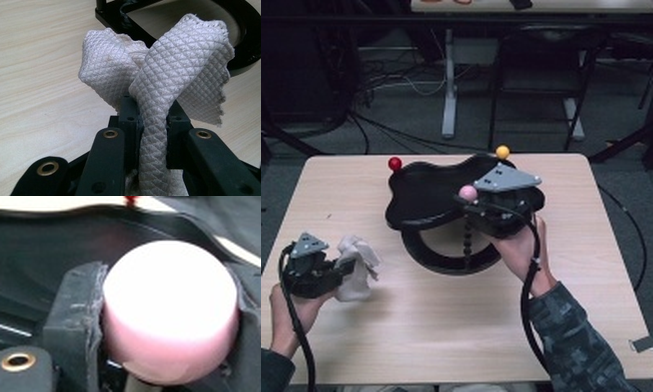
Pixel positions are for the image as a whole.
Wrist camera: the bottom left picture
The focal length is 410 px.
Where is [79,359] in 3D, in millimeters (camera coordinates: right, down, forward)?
(-10, 12, 76)

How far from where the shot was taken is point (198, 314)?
83 millimetres

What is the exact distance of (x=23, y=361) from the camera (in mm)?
71

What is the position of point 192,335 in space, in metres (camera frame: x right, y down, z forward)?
(0.012, 0.008, 0.082)

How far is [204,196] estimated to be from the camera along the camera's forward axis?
5.922 feet

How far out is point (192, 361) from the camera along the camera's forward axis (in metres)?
0.083

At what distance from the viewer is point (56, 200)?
1.794 feet

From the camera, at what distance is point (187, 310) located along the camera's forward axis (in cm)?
8.3

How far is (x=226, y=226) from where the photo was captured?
65.70 inches

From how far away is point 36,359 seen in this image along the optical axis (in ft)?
0.230

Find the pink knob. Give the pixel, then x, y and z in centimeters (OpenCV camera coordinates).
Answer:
(172, 310), at (0.8, 0.3, 8.3)
